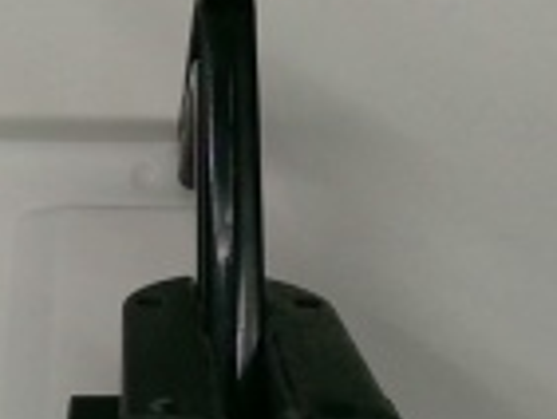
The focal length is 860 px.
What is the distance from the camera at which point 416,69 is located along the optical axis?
17.2cm

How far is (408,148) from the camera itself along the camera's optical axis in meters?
0.163

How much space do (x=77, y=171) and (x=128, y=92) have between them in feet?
0.057

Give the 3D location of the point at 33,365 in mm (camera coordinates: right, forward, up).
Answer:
(-39, 132, -25)

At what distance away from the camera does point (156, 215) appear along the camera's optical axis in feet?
0.484

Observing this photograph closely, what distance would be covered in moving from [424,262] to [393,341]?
0.054 ft

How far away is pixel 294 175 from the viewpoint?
155mm

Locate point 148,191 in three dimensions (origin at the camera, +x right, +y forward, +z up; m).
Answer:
(-0.024, 0.157, 0.003)

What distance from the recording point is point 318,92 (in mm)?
166

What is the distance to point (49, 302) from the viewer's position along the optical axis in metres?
0.138

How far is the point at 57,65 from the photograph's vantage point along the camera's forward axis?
158mm

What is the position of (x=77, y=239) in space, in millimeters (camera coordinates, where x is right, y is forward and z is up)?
(-35, 144, -5)

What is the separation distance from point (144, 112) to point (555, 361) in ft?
0.266

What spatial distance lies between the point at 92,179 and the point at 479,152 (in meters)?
0.070

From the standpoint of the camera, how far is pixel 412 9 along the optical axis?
0.177m

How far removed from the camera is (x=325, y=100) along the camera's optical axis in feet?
0.542
